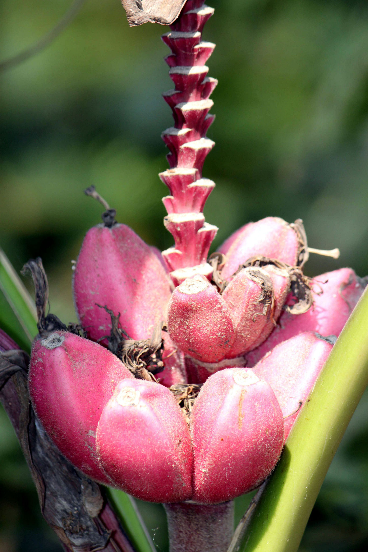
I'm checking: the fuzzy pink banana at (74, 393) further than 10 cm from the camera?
Yep.
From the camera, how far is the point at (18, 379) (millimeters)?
About 360 mm.
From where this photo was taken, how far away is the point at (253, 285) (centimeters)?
I'd estimate 34.5 cm.
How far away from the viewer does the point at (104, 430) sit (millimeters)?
307 mm or so.
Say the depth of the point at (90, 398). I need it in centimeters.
About 32.4 cm.
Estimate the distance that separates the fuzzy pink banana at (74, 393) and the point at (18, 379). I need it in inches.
It's about 1.9 in.
